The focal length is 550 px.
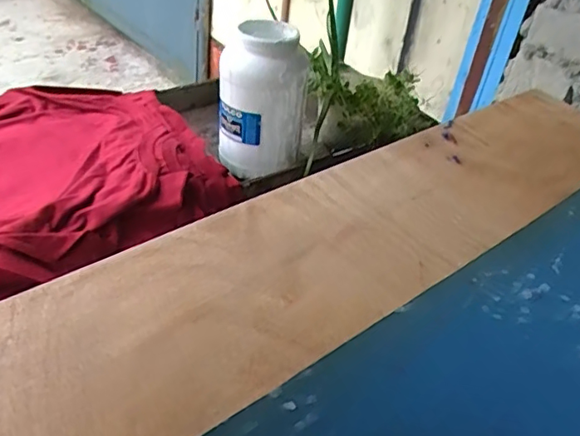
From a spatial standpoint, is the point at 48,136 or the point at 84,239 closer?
the point at 84,239

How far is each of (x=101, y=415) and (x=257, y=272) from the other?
24.8 cm

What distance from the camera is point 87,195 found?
764mm

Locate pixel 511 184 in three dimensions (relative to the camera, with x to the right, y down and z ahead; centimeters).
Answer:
(36.6, -5.6, 90.4)

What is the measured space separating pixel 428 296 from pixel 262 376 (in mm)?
238

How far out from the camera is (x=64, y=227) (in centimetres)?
71.5

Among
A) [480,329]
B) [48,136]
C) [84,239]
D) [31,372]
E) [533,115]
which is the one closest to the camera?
[31,372]

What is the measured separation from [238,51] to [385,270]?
0.43 m

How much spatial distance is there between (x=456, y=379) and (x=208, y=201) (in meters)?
0.42

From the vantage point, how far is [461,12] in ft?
5.06

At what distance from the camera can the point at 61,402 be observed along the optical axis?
0.53 metres

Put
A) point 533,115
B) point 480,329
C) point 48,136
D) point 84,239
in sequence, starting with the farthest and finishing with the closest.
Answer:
point 533,115 > point 48,136 > point 84,239 > point 480,329

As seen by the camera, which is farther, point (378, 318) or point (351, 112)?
point (351, 112)

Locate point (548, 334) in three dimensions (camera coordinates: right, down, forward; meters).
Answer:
(0.310, 0.140, 0.655)

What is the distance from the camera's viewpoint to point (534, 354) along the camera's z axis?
63.0cm

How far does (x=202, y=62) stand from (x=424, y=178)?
2.01m

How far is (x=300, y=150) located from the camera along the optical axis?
1051 mm

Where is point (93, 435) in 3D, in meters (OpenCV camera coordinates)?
(-0.180, 0.199, 0.502)

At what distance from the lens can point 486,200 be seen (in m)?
0.86

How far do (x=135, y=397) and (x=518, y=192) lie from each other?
26.23 inches

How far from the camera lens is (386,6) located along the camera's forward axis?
1734mm

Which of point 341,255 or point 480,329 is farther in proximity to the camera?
point 341,255

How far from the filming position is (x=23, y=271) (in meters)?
0.68
